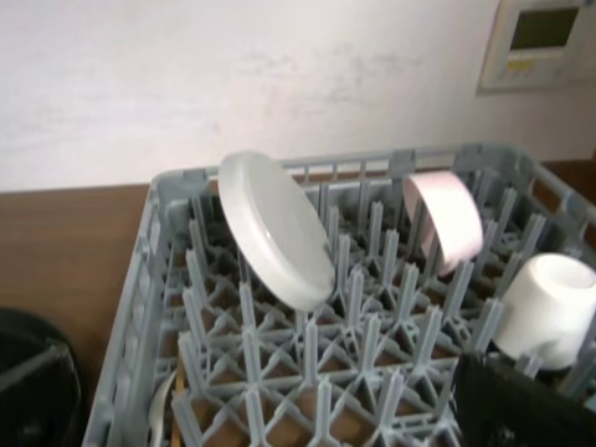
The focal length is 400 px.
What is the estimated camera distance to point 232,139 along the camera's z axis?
66.7 centimetres

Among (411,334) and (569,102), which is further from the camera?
(569,102)

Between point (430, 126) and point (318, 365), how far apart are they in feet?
1.515

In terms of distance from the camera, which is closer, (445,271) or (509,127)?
(445,271)

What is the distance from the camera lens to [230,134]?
0.663m

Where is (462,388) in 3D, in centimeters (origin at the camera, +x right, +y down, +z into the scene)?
(3.8, 3.8, 9.6)

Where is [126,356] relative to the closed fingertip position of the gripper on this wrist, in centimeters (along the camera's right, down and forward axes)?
(-14.5, 8.4, 25.2)

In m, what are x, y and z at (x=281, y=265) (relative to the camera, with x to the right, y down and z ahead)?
(-0.015, 0.036, 0.349)

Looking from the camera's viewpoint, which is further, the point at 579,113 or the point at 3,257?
the point at 579,113

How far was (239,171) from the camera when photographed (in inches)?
14.51

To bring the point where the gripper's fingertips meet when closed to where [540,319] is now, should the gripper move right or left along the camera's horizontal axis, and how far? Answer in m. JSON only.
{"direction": "right", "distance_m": 0.215}

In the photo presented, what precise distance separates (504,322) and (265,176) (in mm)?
265

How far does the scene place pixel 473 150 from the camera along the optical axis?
0.580 meters

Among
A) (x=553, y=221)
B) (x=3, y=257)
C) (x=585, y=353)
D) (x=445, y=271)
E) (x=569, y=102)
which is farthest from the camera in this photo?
(x=569, y=102)

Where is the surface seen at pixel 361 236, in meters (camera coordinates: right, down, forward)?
(0.085, 0.018, 0.555)

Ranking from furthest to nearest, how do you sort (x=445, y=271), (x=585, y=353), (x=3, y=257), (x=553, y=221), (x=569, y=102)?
1. (x=569, y=102)
2. (x=3, y=257)
3. (x=553, y=221)
4. (x=445, y=271)
5. (x=585, y=353)

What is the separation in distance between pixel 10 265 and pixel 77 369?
241 mm

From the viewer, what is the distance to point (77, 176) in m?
0.680

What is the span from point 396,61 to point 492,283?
1.147ft

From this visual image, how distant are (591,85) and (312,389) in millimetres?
647

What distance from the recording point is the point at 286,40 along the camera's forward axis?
586 mm

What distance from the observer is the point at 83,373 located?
1.317ft

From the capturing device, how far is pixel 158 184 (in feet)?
1.677

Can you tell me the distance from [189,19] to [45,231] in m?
0.388

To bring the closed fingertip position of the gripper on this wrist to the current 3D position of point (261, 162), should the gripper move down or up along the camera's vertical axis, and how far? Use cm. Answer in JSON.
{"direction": "up", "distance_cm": 9.8}

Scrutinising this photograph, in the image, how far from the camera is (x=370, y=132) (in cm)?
68.3

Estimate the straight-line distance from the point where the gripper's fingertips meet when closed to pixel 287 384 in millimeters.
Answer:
310
